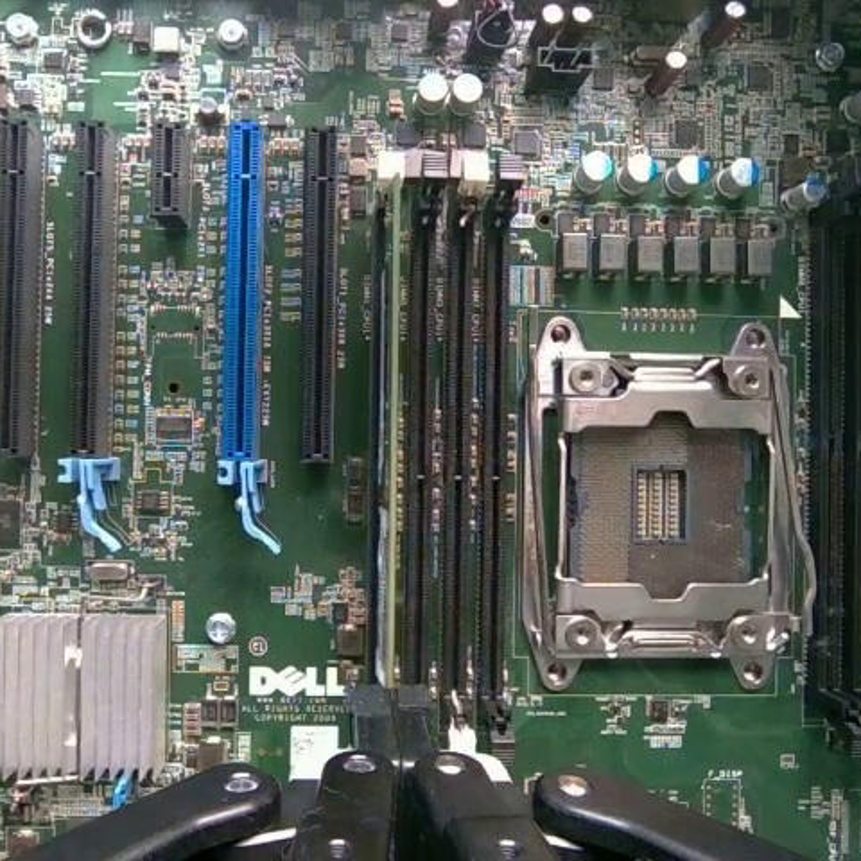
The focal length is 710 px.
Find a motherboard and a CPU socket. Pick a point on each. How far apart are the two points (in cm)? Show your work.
Motherboard: at (454, 354), depth: about 19.6 cm
CPU socket: at (650, 494), depth: about 19.7 cm
Gap in the image plane: about 6.7 cm
Depth gap = 19.7 - 19.6 = 0.1 cm
Distance = sqrt(gap in the image plane^2 + depth gap^2) = sqrt(6.7^2 + 0.1^2) = 6.7 cm
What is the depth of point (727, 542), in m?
0.197
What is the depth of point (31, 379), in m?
0.190
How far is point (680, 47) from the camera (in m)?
0.201
